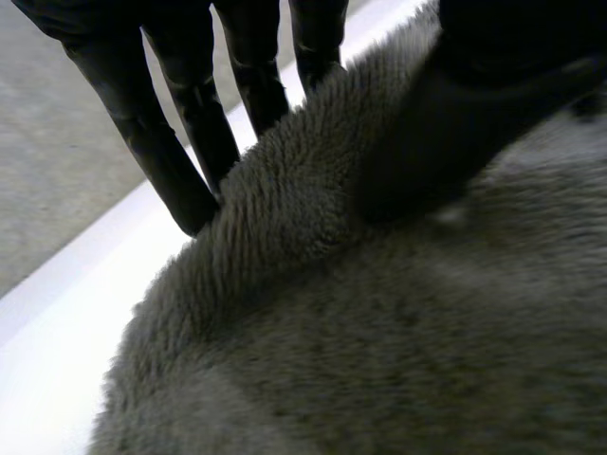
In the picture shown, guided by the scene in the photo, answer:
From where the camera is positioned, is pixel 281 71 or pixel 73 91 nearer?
pixel 73 91

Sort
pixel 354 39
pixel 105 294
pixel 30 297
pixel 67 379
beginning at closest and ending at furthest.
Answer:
1. pixel 67 379
2. pixel 105 294
3. pixel 30 297
4. pixel 354 39

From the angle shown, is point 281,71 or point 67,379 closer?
point 67,379

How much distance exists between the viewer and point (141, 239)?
1.124 feet

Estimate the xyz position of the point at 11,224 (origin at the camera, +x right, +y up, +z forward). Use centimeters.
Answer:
(-34.9, 0.8, 44.0)

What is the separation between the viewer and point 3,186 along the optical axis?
0.429m

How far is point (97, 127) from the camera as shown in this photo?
1.567ft

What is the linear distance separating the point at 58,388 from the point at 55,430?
1.44 inches

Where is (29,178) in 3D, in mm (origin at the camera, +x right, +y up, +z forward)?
(-330, 63, 443)

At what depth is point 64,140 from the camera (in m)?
0.459

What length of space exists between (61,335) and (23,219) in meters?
0.251

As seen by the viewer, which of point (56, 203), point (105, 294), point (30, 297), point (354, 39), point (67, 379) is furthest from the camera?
point (354, 39)

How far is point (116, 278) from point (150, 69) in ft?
1.083

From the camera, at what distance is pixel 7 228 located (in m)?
0.438

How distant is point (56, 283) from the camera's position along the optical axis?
1.219 ft

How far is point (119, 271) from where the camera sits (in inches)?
12.20

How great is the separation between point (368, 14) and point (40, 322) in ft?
2.131

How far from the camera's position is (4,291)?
444mm

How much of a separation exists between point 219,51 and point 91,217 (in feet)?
0.994

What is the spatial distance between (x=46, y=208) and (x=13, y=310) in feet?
0.449

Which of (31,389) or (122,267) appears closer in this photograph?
(31,389)

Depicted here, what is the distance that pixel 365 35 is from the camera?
1.839 feet

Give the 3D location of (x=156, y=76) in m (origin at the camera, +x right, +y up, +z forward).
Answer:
(-0.202, 0.212, 0.507)
